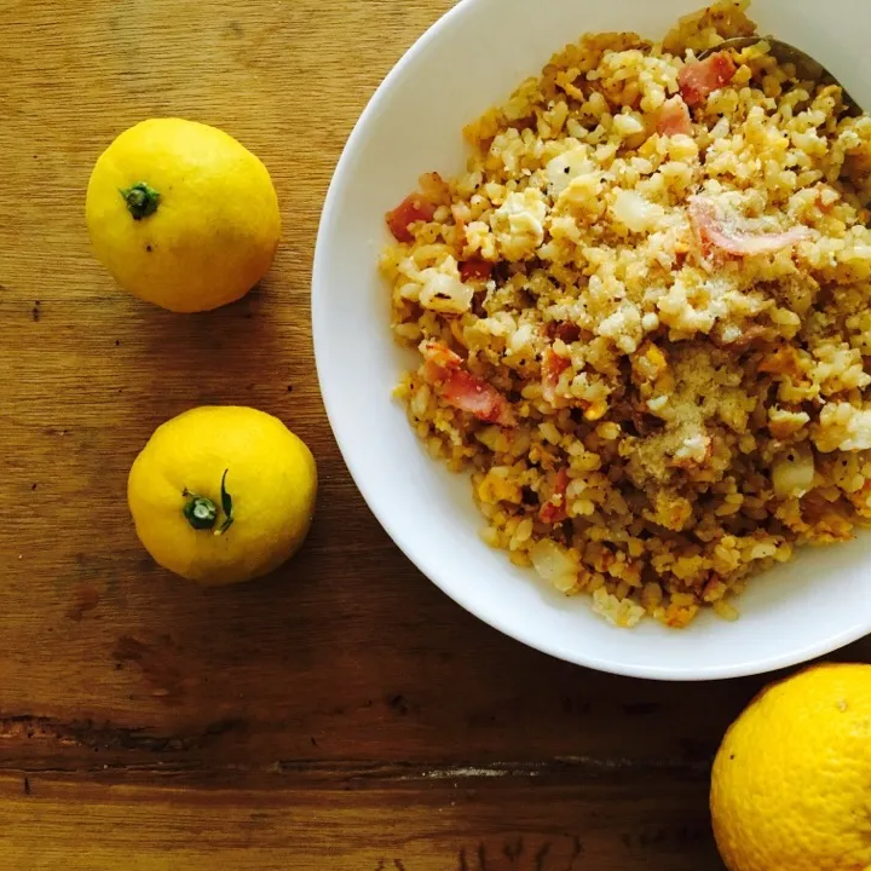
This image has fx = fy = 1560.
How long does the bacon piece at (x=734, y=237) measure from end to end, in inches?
about 1.2 inches

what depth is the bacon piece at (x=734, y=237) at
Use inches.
about 16.3 inches

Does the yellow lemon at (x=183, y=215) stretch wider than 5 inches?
no

